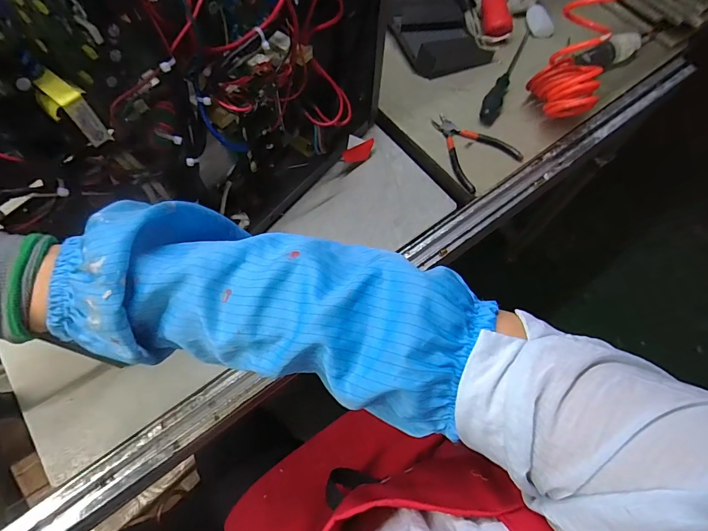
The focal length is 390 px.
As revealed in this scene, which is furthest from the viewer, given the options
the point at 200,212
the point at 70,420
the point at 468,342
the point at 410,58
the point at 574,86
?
the point at 410,58

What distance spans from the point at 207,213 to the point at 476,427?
0.717 feet

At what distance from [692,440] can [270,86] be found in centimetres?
49.9

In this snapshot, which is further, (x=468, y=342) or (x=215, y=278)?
(x=215, y=278)

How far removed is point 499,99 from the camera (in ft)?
2.186

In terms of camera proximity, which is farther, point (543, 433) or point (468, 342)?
point (468, 342)

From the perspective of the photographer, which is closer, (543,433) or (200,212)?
(543,433)

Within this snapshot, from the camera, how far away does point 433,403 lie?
0.653ft

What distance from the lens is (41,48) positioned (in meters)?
0.287

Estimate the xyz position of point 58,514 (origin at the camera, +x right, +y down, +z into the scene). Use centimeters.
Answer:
(-31.7, 26.7, 41.5)

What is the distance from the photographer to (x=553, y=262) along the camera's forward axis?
61.30 inches

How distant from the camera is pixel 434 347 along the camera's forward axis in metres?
0.196

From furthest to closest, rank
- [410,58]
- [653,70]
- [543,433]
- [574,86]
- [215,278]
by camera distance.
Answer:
[653,70], [410,58], [574,86], [215,278], [543,433]

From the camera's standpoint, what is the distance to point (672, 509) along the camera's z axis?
0.138 m

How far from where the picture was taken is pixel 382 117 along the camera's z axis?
651 millimetres

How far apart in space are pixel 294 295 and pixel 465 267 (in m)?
1.628

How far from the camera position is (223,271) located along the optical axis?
0.742 feet

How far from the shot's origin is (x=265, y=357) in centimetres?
22.8

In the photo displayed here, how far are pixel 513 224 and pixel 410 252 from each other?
1071mm

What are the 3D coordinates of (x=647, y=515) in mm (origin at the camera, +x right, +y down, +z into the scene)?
(107, 91, 141)

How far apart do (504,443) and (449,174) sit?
19.24 inches

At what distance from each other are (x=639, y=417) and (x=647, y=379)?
2.3 centimetres

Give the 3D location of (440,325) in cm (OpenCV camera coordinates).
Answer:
(4.5, 3.1, 20.0)
